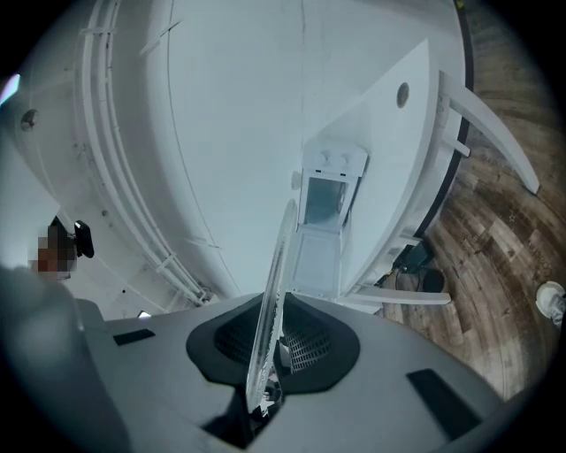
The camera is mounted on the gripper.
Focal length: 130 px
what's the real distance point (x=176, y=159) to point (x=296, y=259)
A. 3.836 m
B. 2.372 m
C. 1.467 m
C. 1.467 m
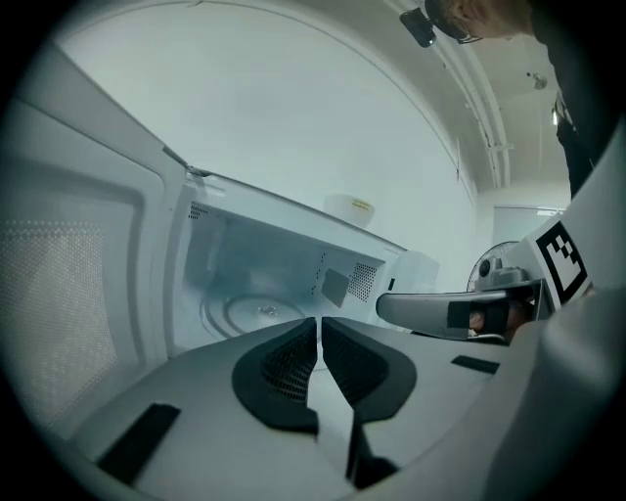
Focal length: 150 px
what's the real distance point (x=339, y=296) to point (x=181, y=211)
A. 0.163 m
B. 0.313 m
B. 0.313 m
